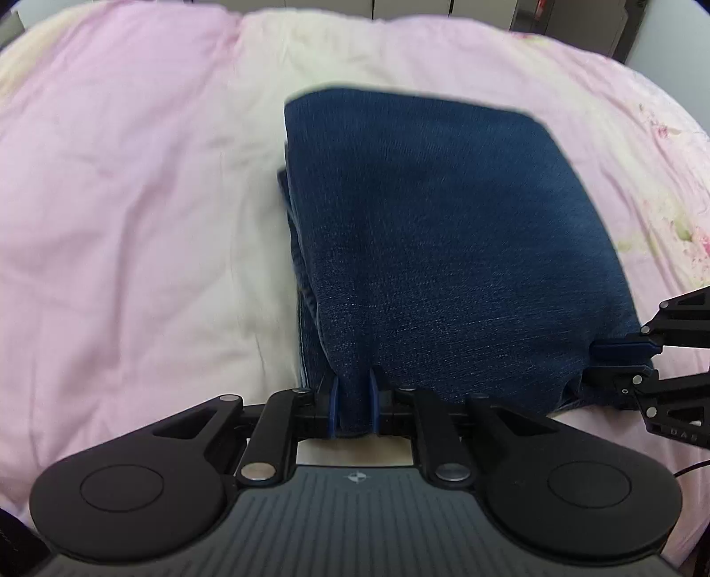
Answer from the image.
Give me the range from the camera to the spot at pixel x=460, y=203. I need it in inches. 7.1
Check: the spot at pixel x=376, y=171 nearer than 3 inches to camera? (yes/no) no
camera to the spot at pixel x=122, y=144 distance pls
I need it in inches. 8.6
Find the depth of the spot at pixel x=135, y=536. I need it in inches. 1.4
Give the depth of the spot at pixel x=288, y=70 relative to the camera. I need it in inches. 13.1
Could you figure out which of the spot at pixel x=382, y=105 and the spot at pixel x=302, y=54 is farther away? spot at pixel x=302, y=54
